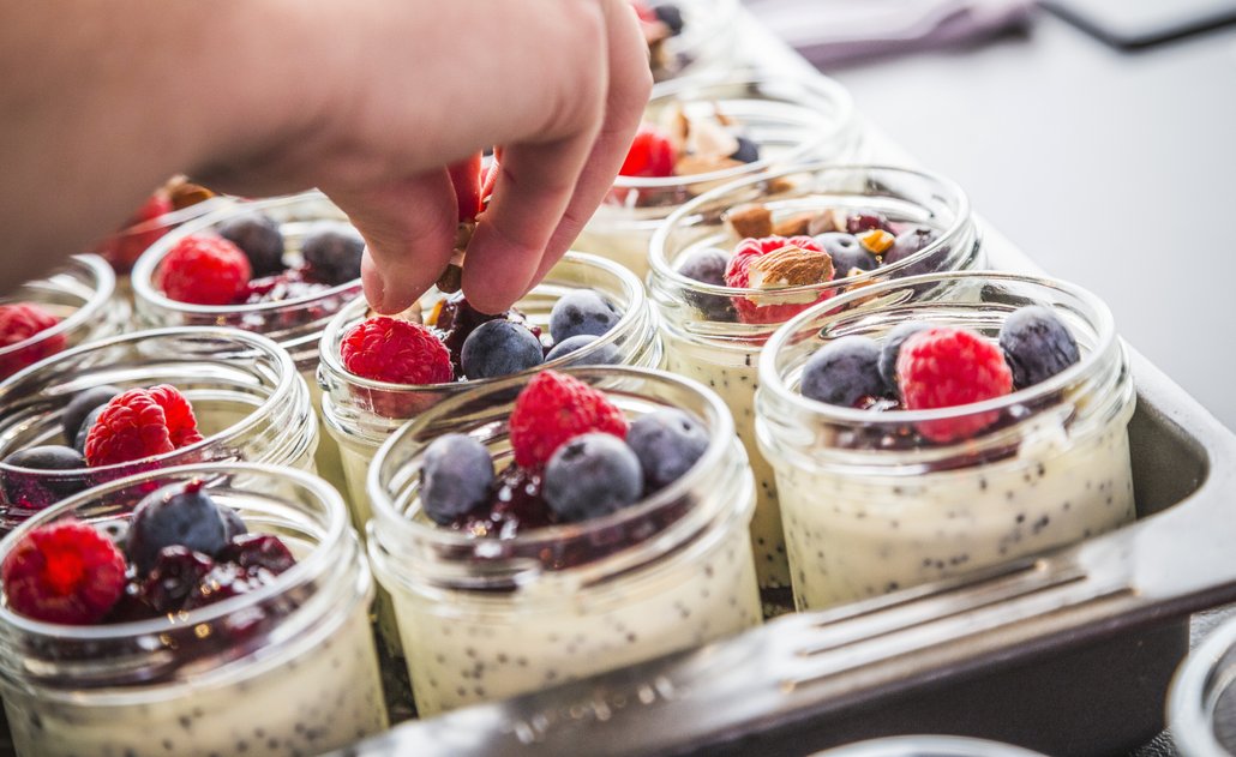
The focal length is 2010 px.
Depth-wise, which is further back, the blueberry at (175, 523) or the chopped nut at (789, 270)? the chopped nut
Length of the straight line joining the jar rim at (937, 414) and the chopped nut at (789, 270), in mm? about 78 mm
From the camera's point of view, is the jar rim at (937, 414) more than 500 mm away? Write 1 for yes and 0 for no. 0
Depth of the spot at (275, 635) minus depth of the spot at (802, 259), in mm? about -76 mm
